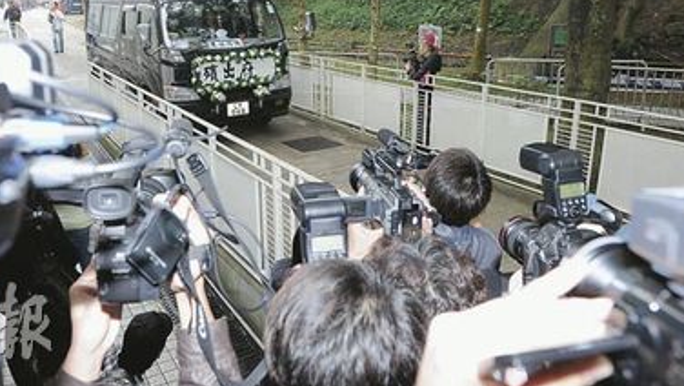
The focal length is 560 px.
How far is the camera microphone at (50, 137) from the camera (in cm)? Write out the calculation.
Edges: (2, 126), (106, 132)
Actual size across the view ≈ 17.6 cm
Size in the image = √((106 - 2)² + (132 - 126)²) = 104 px
Distance from the camera = focal length · actual size / size in the image = 560 · 17.6 / 104 = 94.8 cm
